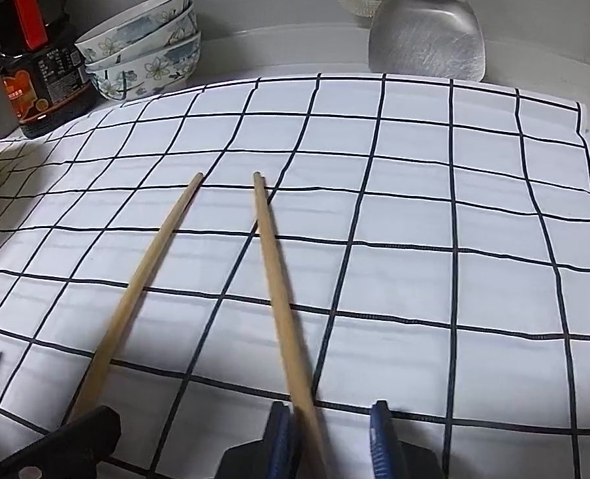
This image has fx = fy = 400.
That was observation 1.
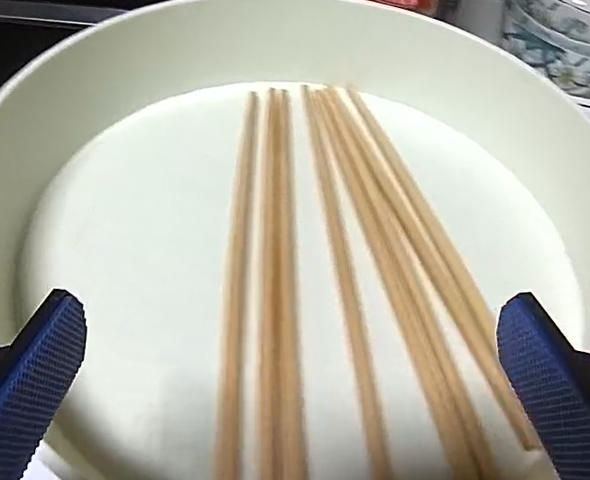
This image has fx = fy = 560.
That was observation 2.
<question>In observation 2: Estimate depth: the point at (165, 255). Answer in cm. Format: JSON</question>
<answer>{"estimate_cm": 23.8}</answer>
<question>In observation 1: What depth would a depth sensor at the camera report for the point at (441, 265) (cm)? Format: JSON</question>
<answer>{"estimate_cm": 16.1}</answer>
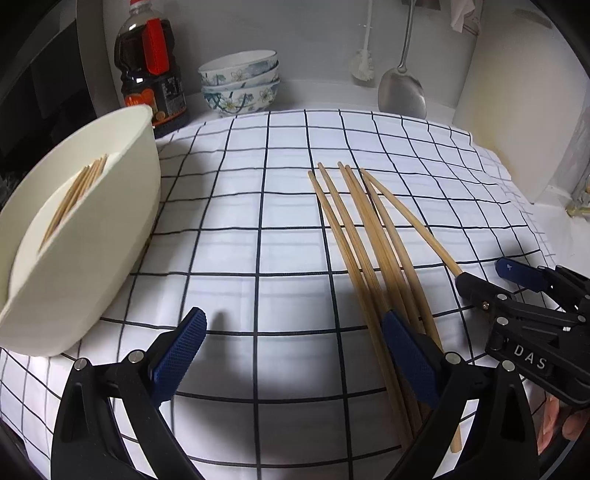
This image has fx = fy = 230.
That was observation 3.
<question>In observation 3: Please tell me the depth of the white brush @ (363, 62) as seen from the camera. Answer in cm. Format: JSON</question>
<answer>{"estimate_cm": 28.3}</answer>
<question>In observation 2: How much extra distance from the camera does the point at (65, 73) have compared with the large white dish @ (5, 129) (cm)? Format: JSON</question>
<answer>{"estimate_cm": 3.3}</answer>
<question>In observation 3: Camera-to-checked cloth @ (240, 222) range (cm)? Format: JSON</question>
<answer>{"estimate_cm": 16.9}</answer>
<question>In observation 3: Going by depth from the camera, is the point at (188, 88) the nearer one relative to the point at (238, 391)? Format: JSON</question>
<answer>{"estimate": false}</answer>
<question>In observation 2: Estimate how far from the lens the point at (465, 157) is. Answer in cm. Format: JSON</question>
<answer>{"estimate_cm": 30.1}</answer>
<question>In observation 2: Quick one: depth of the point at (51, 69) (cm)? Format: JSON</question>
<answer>{"estimate_cm": 23.2}</answer>
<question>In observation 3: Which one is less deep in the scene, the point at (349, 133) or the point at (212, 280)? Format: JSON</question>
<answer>{"estimate": "point at (212, 280)"}</answer>
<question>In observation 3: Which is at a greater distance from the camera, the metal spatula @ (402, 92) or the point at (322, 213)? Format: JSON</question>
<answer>{"estimate": "metal spatula @ (402, 92)"}</answer>
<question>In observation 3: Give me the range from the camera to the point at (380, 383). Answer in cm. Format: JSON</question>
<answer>{"estimate_cm": 10.2}</answer>
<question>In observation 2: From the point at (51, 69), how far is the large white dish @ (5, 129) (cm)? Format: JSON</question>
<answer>{"estimate_cm": 4.1}</answer>
